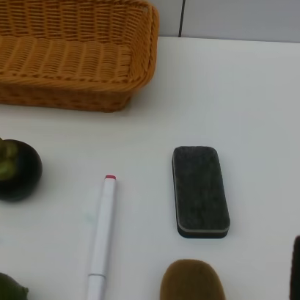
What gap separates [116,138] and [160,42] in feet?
0.690

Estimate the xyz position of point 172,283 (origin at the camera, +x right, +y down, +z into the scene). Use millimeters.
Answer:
(18, 107, 358)

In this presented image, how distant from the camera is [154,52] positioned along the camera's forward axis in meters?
0.530

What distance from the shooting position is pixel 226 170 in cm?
49.3

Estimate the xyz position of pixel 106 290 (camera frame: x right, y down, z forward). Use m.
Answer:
(-0.039, 0.124, 0.390)

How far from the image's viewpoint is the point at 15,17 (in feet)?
2.083

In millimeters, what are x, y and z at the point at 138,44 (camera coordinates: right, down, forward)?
(-16, -145, 613)

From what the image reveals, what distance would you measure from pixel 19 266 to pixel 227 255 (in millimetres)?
193

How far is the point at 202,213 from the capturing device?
1.421ft

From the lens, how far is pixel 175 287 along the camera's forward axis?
0.356 meters

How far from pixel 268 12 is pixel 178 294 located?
46.3cm

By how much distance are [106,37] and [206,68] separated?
156mm

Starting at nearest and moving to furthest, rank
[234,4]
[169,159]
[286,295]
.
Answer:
[286,295]
[169,159]
[234,4]

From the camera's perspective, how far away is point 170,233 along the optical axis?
1.420 feet

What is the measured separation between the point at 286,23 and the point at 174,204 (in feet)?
1.204

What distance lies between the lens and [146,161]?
1.627ft

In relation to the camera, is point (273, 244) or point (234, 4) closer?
point (273, 244)

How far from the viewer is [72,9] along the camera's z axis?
625 millimetres

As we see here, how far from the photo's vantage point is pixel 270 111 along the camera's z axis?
1.852 ft

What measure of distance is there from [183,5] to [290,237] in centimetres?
37.3

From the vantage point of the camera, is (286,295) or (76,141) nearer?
(286,295)

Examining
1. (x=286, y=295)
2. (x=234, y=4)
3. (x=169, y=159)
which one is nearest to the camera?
(x=286, y=295)

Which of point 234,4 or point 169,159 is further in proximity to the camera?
point 234,4
